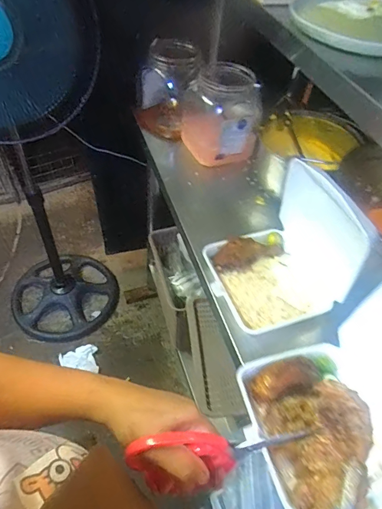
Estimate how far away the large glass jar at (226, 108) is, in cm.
81.3
